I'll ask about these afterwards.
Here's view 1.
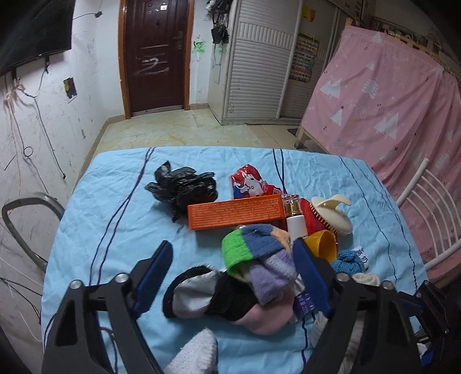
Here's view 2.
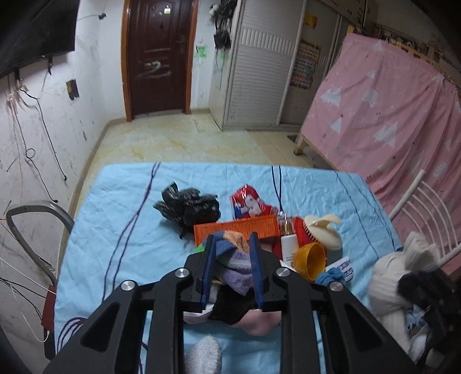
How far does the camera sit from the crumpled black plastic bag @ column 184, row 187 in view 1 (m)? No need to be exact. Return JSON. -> {"value_m": 0.17}
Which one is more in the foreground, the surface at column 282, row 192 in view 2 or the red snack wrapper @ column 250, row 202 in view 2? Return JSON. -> {"value": "red snack wrapper @ column 250, row 202 in view 2"}
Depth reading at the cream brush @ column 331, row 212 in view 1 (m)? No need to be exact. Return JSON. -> {"value_m": 0.17}
